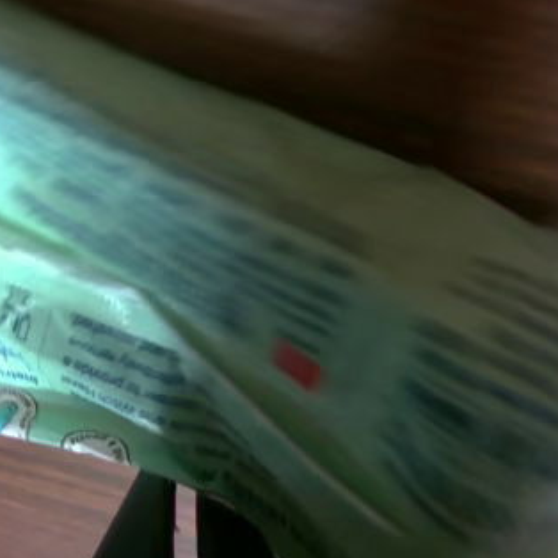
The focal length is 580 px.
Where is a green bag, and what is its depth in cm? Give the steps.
Location: (167, 286)
Endpoints: (169, 475), (312, 127)
Apparent size = sqrt((312 - 169)^2 + (475 - 127)^2) = 376 px
Actual size: about 5.3 cm
Distance from the camera = focal length * actual size / apparent size = 580 * 5.3 / 376 = 8.2 cm
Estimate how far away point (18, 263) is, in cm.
7.9
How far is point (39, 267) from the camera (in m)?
0.078
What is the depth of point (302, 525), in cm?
8.1
